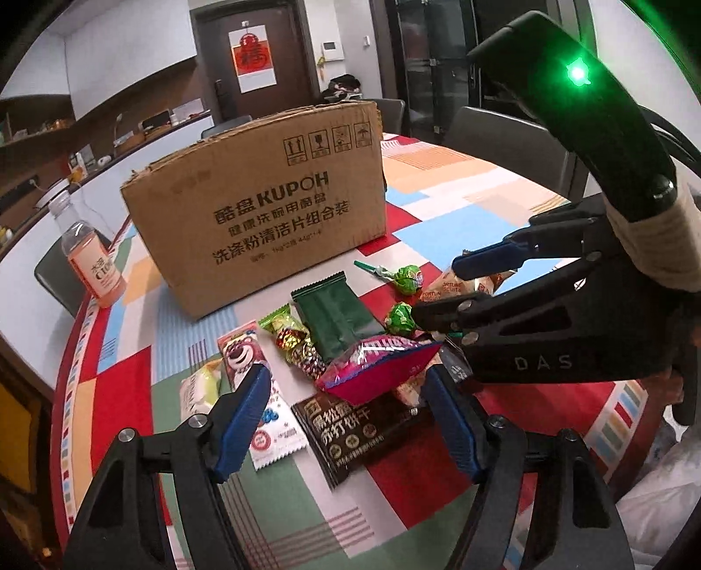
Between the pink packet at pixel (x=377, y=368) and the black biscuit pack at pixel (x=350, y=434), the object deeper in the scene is the black biscuit pack.
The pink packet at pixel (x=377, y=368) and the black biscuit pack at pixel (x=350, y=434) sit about 5.2 cm from each other.
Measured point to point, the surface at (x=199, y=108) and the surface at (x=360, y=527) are 240.2 cm apart.
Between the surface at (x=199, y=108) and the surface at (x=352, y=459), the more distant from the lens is the surface at (x=199, y=108).
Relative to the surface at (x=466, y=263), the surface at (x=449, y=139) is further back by 47.2 cm.
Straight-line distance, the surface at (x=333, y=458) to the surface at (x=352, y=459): 1.1 cm.
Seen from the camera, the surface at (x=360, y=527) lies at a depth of 11.0 cm.
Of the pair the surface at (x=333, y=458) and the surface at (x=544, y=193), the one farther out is the surface at (x=544, y=193).
